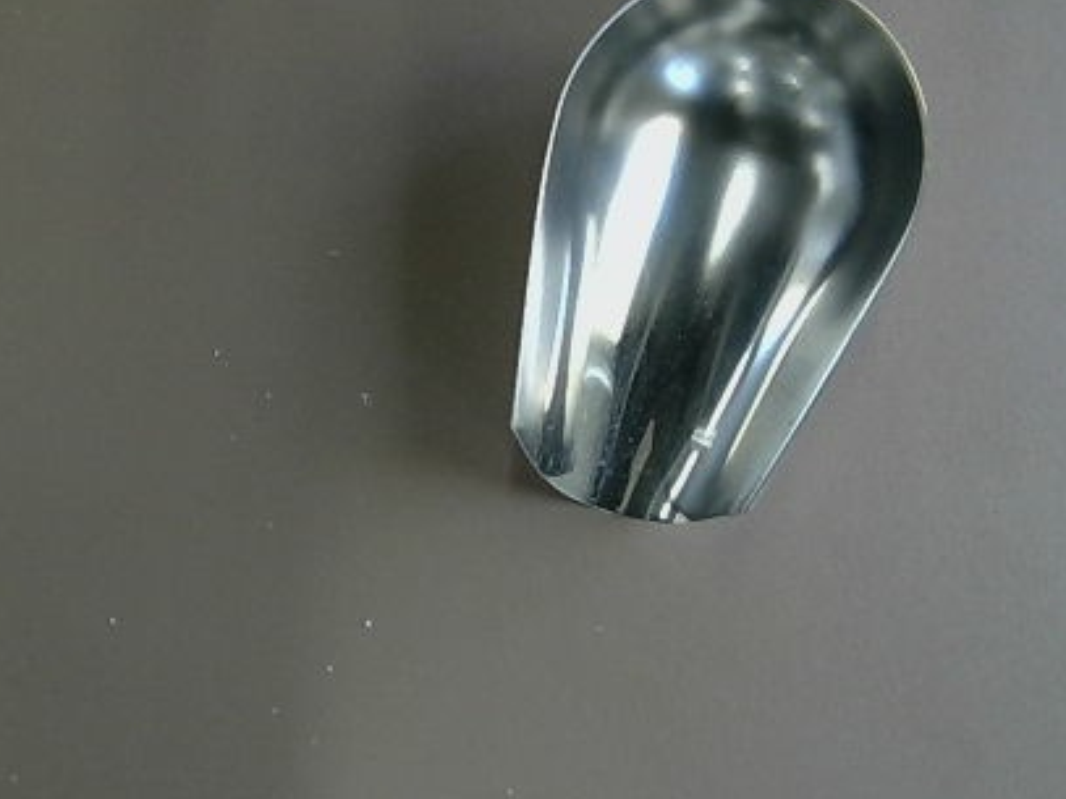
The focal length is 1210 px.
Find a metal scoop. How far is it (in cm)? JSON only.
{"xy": [734, 166], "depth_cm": 33.5}
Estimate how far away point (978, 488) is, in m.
0.349
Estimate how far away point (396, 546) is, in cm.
34.1
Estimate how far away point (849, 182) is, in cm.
32.3
